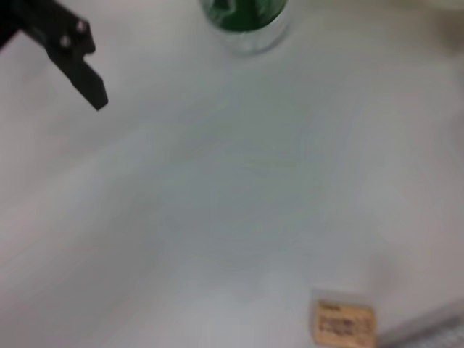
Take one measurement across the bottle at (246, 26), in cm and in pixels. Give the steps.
Actual span: about 5.0 cm
Edge pixels: (212, 26), (286, 26)
Span in the image = 286 - 212 = 74 px
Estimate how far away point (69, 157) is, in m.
0.303
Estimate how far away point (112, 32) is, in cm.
32.6
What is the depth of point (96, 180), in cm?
29.4
